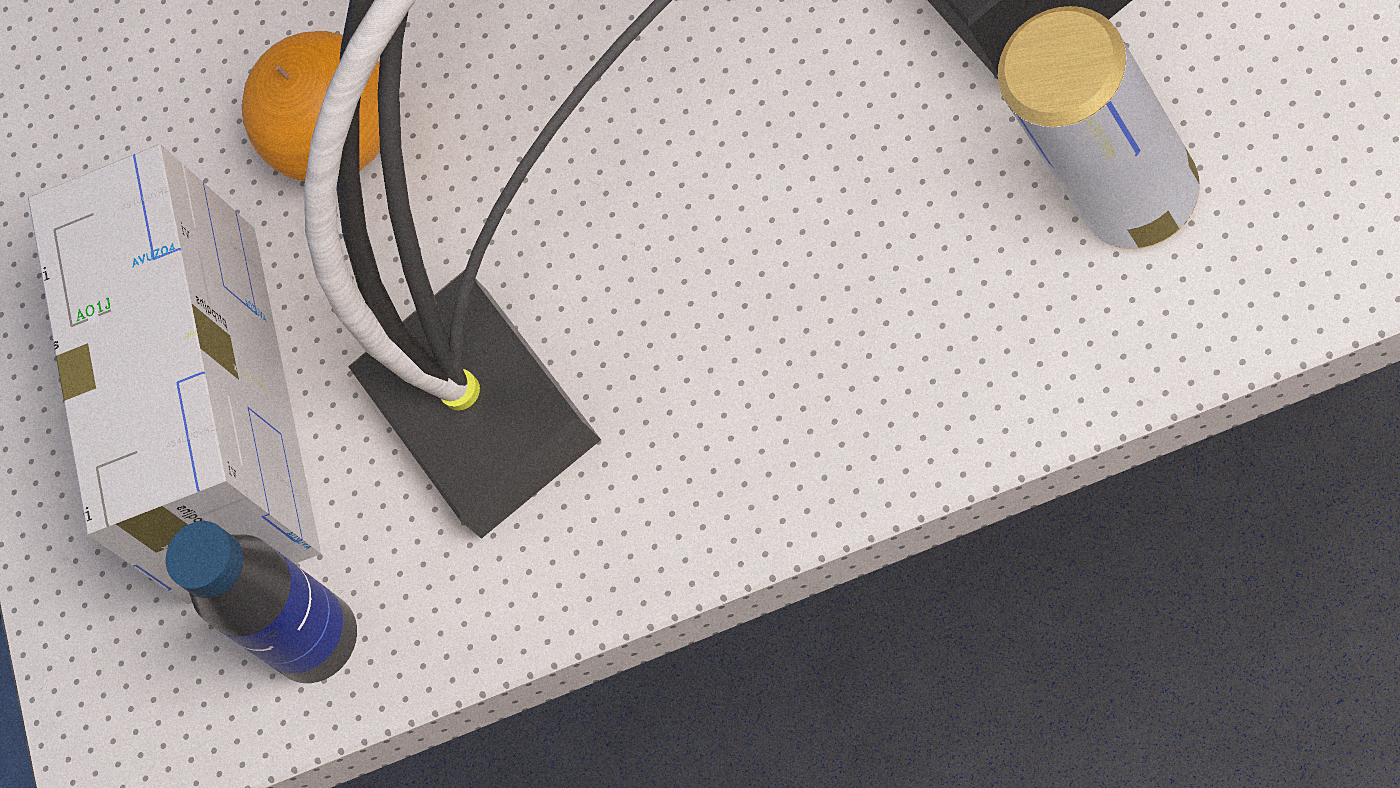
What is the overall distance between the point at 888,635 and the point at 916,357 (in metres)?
0.84

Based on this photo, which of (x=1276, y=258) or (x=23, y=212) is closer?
(x=1276, y=258)

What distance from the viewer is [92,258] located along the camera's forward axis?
1790 millimetres

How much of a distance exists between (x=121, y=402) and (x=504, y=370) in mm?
168

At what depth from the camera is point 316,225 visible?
1677 millimetres

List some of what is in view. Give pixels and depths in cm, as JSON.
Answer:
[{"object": "bottle", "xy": [263, 601], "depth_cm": 171.2}, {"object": "can", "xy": [1099, 126], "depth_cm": 161.6}]

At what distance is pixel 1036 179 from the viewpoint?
1.75 m

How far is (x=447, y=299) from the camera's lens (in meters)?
1.80

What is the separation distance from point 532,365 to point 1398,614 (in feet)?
2.81

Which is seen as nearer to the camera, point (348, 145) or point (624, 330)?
point (348, 145)

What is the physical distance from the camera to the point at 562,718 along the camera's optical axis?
262.5 cm

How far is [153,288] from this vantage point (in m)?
1.77

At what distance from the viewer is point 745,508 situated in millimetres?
1743

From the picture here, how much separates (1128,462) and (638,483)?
216mm

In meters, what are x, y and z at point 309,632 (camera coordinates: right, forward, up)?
(-0.169, 1.749, -0.103)

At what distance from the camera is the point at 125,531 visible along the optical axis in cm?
174.4

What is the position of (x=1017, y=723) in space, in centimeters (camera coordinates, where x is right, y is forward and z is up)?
(19.8, 251.4, -20.5)

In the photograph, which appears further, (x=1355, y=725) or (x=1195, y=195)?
(x=1355, y=725)
